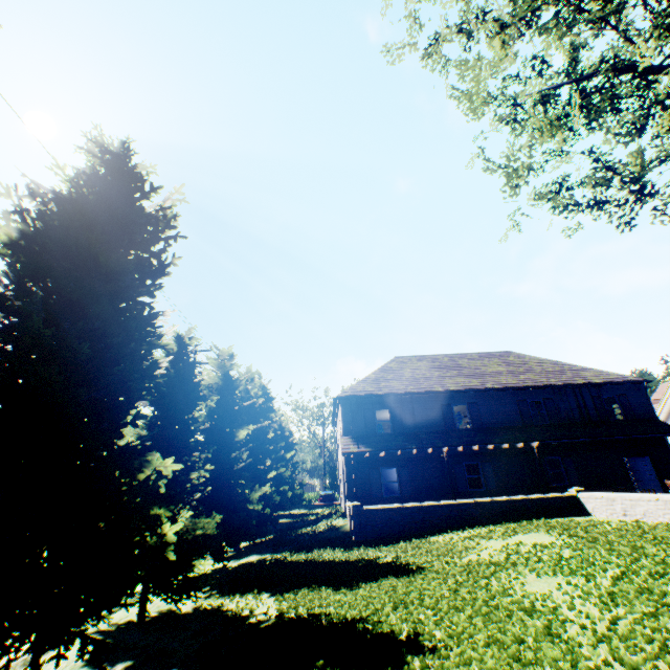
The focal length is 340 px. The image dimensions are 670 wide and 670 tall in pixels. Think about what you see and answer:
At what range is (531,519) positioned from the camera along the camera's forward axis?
14125 millimetres

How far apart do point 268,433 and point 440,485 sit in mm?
14003

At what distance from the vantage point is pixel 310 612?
787 centimetres

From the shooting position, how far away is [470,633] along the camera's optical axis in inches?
207

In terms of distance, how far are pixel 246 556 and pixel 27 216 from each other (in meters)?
17.1

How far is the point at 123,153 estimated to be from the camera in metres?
9.56

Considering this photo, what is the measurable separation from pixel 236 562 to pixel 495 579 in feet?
43.1

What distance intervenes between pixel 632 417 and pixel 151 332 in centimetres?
2759

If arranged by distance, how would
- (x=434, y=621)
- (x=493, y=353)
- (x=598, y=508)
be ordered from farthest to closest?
1. (x=493, y=353)
2. (x=598, y=508)
3. (x=434, y=621)

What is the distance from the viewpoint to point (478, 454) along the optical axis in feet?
66.6

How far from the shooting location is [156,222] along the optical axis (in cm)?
919

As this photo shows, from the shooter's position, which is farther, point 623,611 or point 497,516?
point 497,516

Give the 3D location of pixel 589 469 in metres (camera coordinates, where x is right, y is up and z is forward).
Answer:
(15.33, -8.09, 20.14)

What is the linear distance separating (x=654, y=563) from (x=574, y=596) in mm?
2601

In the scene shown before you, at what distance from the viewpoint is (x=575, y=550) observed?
8.82 meters

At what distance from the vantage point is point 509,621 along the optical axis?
535 centimetres

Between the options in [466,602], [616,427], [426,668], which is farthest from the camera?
[616,427]

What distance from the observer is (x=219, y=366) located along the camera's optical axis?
59.4 feet

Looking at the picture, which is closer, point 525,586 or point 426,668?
point 426,668

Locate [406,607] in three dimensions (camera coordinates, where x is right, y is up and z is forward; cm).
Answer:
(148, -564, 693)

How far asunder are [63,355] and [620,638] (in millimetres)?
9723

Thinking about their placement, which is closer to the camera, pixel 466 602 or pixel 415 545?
pixel 466 602

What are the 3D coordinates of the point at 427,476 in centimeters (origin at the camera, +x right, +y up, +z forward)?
(547, -838, 1978)
